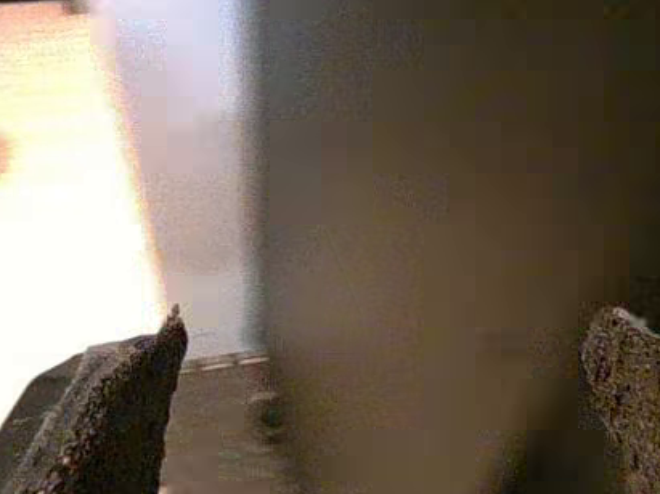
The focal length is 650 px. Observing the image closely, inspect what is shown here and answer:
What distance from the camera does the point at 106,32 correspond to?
565 mm

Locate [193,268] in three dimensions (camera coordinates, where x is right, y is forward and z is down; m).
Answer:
(-0.166, 0.788, 0.027)

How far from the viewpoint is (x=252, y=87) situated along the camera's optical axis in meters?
0.593

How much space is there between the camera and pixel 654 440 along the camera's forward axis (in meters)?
0.085

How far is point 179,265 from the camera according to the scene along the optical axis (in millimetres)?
780

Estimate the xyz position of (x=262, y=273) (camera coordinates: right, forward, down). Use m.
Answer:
(-0.078, 0.751, 0.032)

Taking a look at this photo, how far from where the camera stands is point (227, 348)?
90.8 centimetres

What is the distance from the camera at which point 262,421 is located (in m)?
0.834

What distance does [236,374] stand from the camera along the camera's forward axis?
884 millimetres

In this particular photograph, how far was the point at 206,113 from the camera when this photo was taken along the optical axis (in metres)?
0.640

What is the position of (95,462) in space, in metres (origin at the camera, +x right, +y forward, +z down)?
(-0.026, 0.070, 0.024)

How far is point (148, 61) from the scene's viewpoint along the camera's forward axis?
59.0cm
